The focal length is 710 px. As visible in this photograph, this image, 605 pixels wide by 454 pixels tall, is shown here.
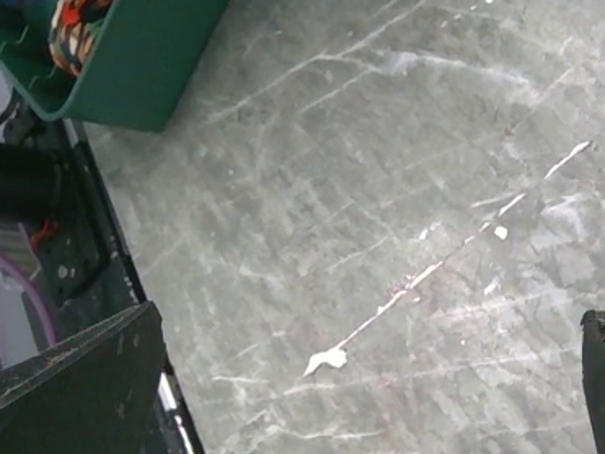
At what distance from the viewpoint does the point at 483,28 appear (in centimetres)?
37.9

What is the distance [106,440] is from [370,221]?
0.983 feet

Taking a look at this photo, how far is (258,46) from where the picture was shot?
0.495 metres

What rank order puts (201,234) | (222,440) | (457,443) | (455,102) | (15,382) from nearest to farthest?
1. (15,382)
2. (457,443)
3. (455,102)
4. (222,440)
5. (201,234)

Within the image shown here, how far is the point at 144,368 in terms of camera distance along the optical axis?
0.146 meters

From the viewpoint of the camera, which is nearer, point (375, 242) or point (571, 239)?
point (571, 239)

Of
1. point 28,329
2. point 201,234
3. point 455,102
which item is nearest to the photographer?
point 455,102

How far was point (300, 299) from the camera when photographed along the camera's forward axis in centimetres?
44.3

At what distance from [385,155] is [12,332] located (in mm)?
410

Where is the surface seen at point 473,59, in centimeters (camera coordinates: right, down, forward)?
(9.4, -9.2, 38.1)

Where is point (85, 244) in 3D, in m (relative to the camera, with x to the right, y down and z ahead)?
(-0.170, 0.014, 0.589)

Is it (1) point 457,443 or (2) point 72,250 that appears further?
(2) point 72,250

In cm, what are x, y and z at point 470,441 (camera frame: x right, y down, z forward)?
(8.7, 11.1, 35.6)

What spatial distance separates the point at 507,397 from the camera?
0.345 m

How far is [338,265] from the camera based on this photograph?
1.401 feet

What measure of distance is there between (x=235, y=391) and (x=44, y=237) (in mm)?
252

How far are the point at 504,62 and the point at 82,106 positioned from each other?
0.279 meters

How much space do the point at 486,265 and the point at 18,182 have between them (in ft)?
1.281

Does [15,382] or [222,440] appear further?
[222,440]

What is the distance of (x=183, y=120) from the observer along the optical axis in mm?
540

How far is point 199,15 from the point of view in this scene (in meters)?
0.512

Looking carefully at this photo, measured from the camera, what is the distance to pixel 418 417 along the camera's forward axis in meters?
0.377

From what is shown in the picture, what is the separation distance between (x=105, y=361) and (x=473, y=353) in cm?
26.7
